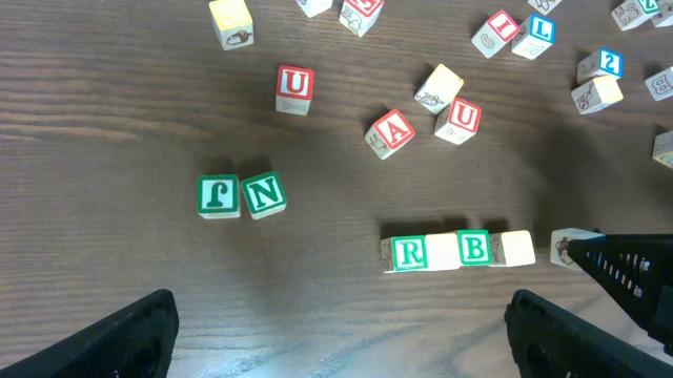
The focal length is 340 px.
<question>Relative to the yellow cube at <232, 19>, is the camera's pointing error a rightward one?</question>
<answer>yes</answer>
<question>Would nudging the camera leftward bring the yellow cube at <232, 19> closer to the middle of the view?</question>
<answer>yes</answer>
